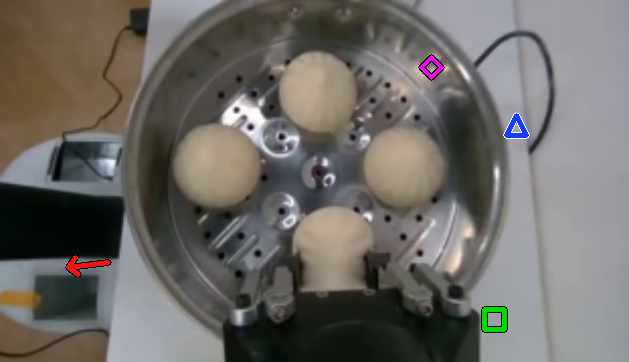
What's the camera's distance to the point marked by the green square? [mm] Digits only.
459

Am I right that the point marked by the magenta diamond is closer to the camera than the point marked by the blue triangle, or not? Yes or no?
yes

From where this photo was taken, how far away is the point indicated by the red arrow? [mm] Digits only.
864

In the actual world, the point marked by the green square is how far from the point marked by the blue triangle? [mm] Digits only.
296

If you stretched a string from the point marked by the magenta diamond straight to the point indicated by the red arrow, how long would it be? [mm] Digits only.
1015

